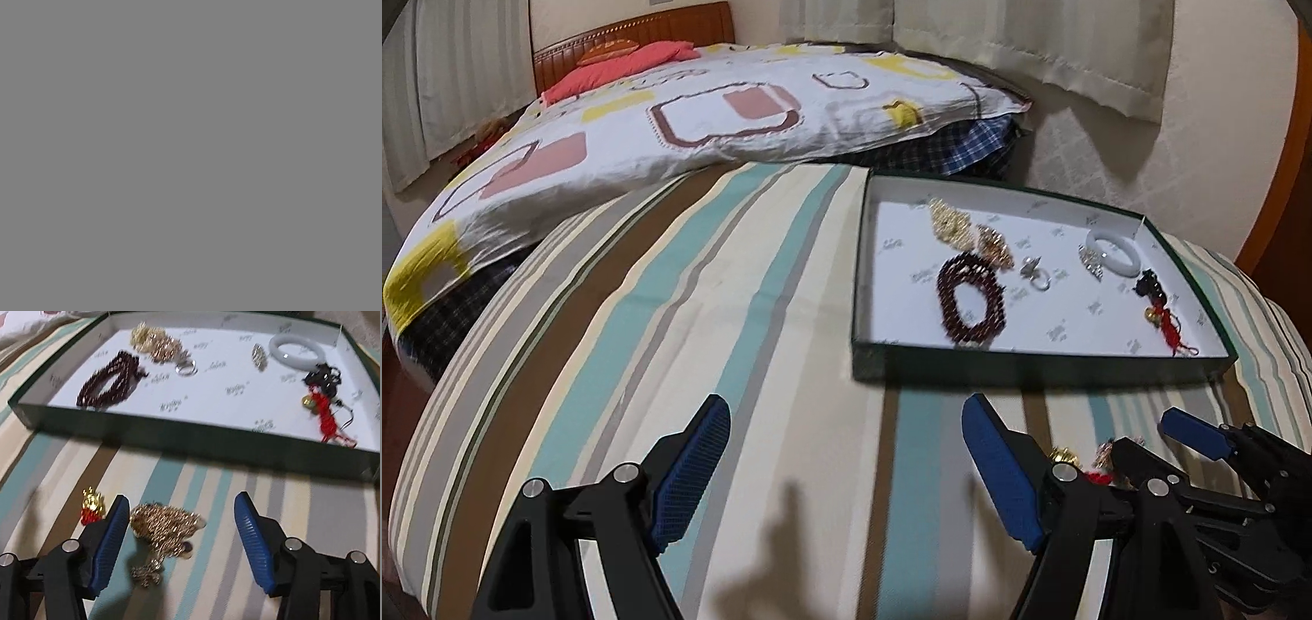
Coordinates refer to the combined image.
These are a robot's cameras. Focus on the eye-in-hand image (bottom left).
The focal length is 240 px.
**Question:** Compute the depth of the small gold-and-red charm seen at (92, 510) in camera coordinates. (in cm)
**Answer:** 13.4 cm

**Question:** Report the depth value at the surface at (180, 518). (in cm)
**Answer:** 13.2 cm

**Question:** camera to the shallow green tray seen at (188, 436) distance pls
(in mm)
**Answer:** 139 mm

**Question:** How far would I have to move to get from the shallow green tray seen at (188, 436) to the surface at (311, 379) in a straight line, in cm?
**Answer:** 14.3 cm

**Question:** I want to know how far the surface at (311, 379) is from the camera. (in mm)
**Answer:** 190 mm

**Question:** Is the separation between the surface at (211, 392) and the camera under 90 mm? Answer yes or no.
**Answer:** No

